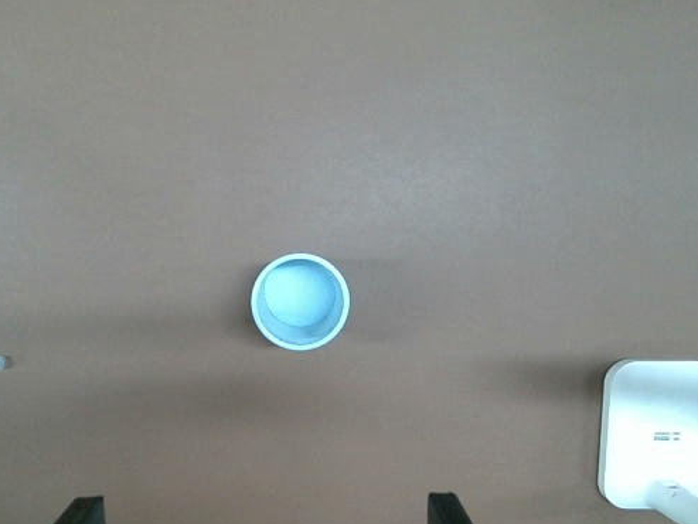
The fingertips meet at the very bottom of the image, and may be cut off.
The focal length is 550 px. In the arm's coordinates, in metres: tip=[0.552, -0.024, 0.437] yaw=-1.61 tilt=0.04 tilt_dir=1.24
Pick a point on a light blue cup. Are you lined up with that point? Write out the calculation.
Light blue cup: pixel (302, 296)
Going straight down, the gripper lands at: (305, 320)
Error right in the picture ≈ -0.003 m
Error up in the picture ≈ 0.026 m
Picture right, in the arm's axes = (cos(yaw), sin(yaw)) = (cos(-1.61), sin(-1.61)) = (-0.039, -0.999)
Picture up, in the arm's axes = (-sin(yaw), cos(yaw)) = (0.999, -0.039)
Move = error right × picture right + error up × picture up = -0.003 × (-0.039, -0.999) + 0.026 × (0.999, -0.039) = (0.026, 0.002) m
New position = tip + move = (0.552, -0.024) + (0.026, 0.002) = (0.578, -0.022) m
Distance to move = √(0.026² + 0.002²) = 0.026 m
Lined up (within 0.02 m)? 0.026 ≥ 0.02, so no
